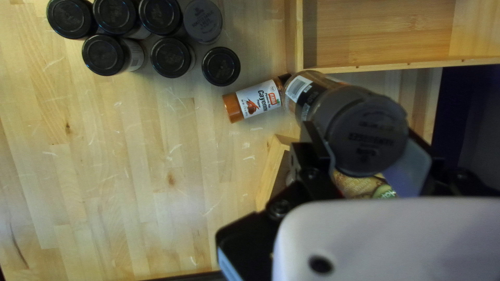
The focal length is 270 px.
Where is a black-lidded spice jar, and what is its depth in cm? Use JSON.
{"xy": [172, 54], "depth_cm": 30.1}
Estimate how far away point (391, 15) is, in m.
0.410
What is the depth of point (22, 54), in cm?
38.2
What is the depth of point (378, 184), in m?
0.399
